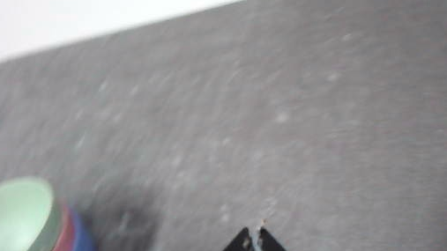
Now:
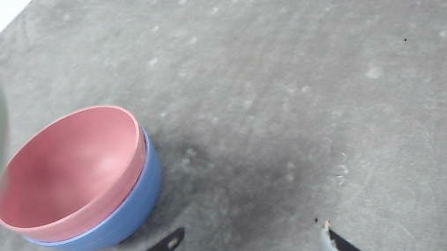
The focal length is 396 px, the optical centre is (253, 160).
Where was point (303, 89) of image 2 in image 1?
[225, 141]
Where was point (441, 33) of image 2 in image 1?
[330, 77]
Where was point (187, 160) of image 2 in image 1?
[124, 225]
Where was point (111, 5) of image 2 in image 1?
[32, 101]
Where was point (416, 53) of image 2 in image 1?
[314, 96]
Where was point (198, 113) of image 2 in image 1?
[130, 180]
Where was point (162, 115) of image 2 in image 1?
[94, 189]
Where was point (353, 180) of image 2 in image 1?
[281, 208]
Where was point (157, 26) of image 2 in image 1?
[80, 112]
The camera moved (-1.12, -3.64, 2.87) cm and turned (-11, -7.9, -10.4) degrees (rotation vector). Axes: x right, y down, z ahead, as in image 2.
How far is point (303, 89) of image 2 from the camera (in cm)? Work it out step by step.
Match in image 1: (225, 141)
Lens distortion: small
Without the rotation = (225, 141) rotated by (11, 7.9, 10.4) degrees = (291, 63)
Disparity in y = 63 - 89 = -26 px
Pixels from centre = 63 - 160 = -97 px
Depth = (focal length * move down - pixels from centre * move ahead) / disparity = (396 * (-3.64) - (-97) * 2.87) / (-26) = (-1441.44 - (-278.39)) / (-26) = -1163.05 / (-26) = 44.7 cm
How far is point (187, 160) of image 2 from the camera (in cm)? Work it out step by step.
Match in image 1: (124, 225)
Lens distortion: small
Without the rotation = (124, 225) rotated by (11, 7.9, 10.4) degrees = (180, 129)
Disparity in y = 129 - 160 = -31 px
Pixels from centre = 129 - 160 = -31 px
Depth = (focal length * move down - pixels from centre * move ahead) / disparity = (396 * (-3.64) - (-31) * 2.87) / (-31) = (-1441.44 - (-88.97)) / (-31) = -1352.47 / (-31) = 43.6 cm
